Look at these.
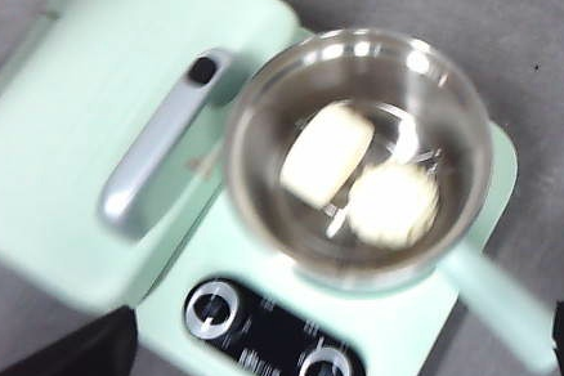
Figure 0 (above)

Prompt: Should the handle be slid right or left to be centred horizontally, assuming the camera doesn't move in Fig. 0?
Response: left

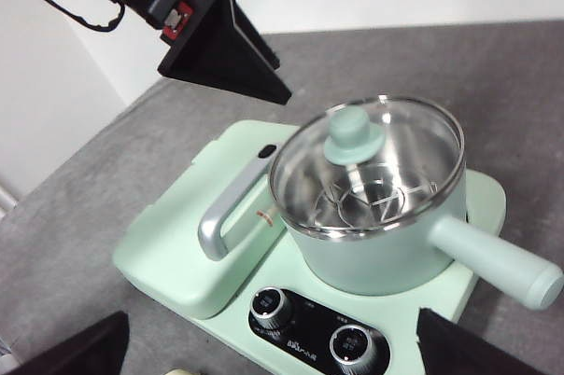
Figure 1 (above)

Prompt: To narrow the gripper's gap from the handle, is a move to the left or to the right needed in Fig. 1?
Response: right

